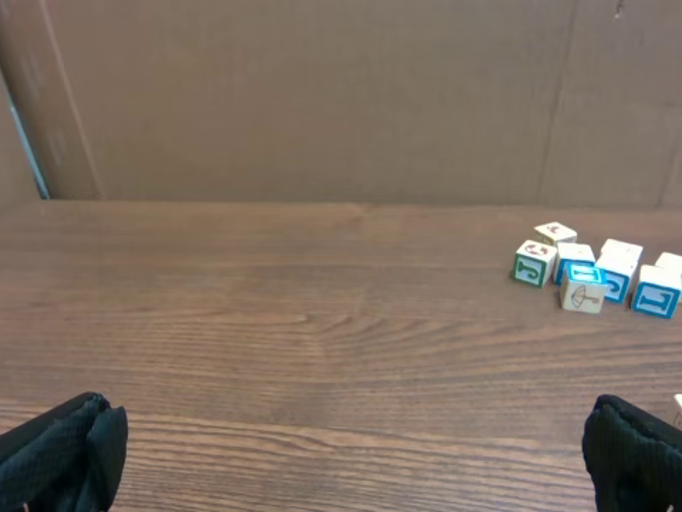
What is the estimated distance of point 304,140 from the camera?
0.608 meters

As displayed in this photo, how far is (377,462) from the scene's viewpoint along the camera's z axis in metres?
0.276

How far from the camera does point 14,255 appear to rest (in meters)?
0.535

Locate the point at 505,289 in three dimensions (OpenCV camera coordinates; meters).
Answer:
(0.153, 0.031, 0.431)

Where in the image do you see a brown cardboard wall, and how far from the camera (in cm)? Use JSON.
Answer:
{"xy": [337, 98], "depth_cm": 57.3}

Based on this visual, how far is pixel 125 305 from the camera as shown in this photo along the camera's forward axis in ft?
1.422

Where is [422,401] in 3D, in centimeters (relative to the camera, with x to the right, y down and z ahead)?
(5.6, 10.0, 31.7)

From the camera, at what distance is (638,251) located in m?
0.420

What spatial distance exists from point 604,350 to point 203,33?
1.788ft

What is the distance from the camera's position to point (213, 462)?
0.918ft

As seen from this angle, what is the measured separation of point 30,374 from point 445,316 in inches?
13.33

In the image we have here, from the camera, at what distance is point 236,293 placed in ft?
1.452

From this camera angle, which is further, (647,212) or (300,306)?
(647,212)

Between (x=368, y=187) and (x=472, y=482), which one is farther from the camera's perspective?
(x=368, y=187)

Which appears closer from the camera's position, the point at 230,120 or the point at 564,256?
the point at 564,256

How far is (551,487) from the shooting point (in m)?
0.259

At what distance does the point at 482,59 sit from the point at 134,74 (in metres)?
0.439

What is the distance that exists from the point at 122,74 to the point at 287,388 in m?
0.497
